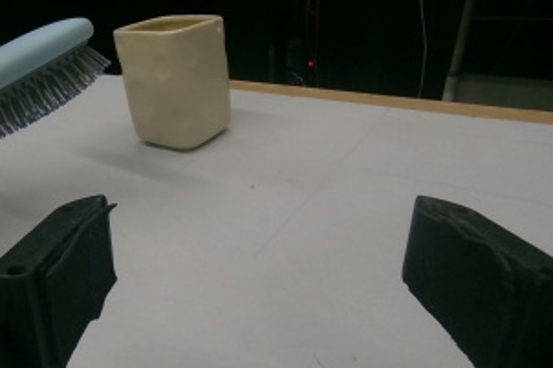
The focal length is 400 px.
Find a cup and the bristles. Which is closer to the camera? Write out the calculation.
Cup: at (176, 75), depth ≈ 33.4 cm
Bristles: at (28, 103), depth ≈ 24.5 cm
Depths: 24.5 < 33.4
Closer to the camera: bristles
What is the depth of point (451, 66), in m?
1.431
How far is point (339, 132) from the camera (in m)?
0.385
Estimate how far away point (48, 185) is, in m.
0.345
